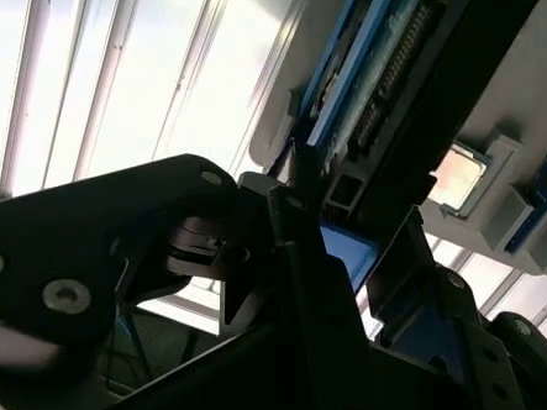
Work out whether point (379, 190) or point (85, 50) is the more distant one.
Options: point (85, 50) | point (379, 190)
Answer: point (85, 50)
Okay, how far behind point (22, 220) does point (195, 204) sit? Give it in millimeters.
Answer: 22 millimetres.
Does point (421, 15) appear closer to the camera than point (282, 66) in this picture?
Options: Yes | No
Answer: Yes
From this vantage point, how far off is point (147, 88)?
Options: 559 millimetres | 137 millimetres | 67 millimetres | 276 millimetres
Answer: 276 millimetres
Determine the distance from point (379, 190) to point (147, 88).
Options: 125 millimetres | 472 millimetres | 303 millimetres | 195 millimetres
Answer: 195 millimetres
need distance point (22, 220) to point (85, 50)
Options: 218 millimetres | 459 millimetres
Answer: 218 millimetres
